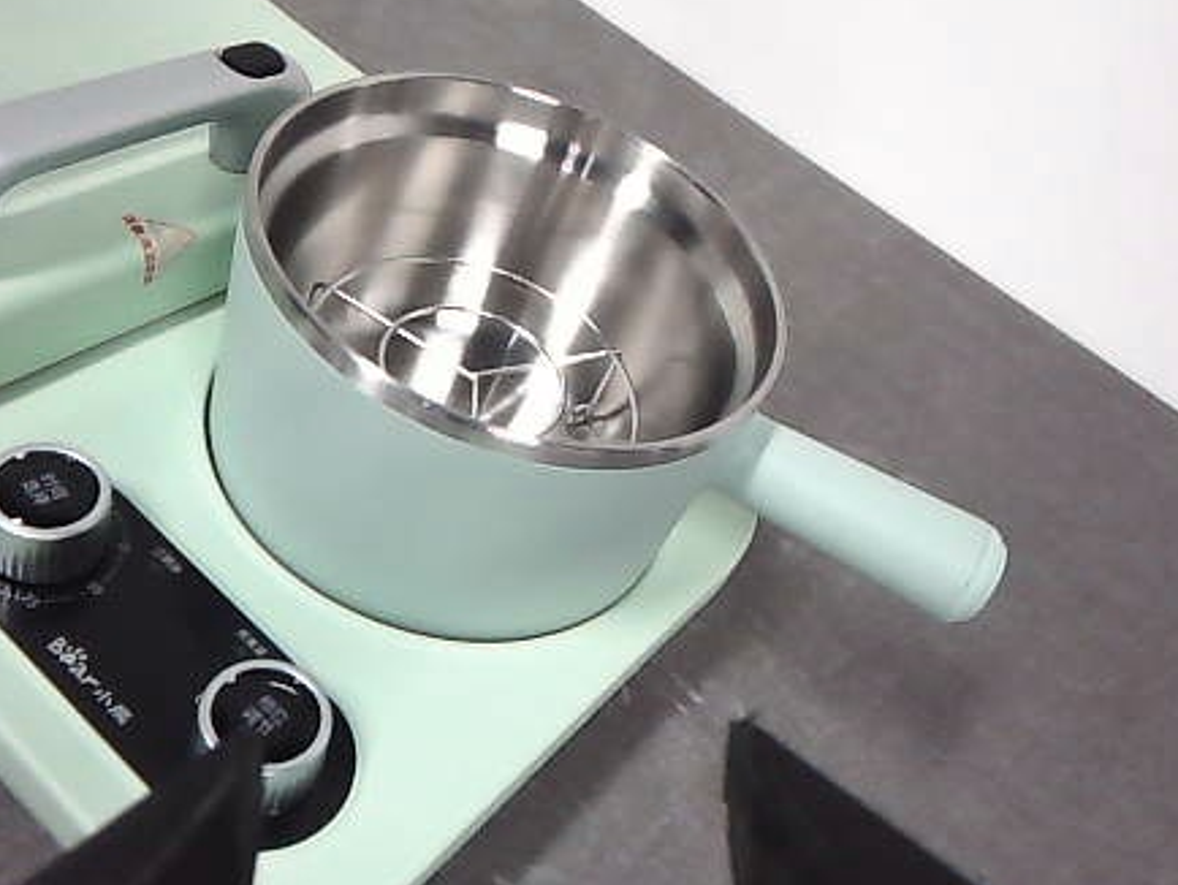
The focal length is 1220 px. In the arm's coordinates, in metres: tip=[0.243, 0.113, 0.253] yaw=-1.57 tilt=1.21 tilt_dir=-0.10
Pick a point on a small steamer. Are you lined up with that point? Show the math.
Small steamer: at (495, 462)
Going straight down, the gripper lands: below the image
Offset right in the image: about 0.025 m
Offset up in the image: about 0.148 m
Image right, in the arm's axes = (cos(yaw), sin(yaw)) = (cos(-1.57), sin(-1.57)) = (0.001, -1.000)
Image up, in the arm's axes = (-sin(yaw), cos(yaw)) = (1.000, 0.001)
Move = offset right * image right + offset up * image up = 0.025 * (0.001, -1.000) + 0.148 * (1.000, 0.001) = (0.148, -0.025) m
New position = tip + move = (0.243, 0.113) + (0.148, -0.025) = (0.391, 0.088) m
Length of the move = sqrt(0.148^2 + (-0.025)^2) = 0.150 m
Lined up (within 0.02 m)? 0.150 >= 0.02, so no
